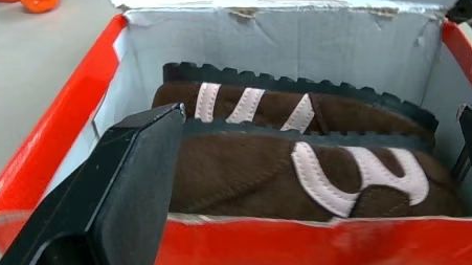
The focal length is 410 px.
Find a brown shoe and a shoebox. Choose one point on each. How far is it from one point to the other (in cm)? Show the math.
Brown shoe: at (320, 113), depth ≈ 22.2 cm
Shoebox: at (378, 34), depth ≈ 24.6 cm
Gap across the image ≈ 5.9 cm
Depth gap = 24.6 − 22.2 = 2.4 cm
Straight-line distance = √(gap across the image² + depth gap²) = √(5.9² + 2.4²) = 6.4 cm
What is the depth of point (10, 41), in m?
0.39
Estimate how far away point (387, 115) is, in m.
0.22
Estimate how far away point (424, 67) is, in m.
0.26
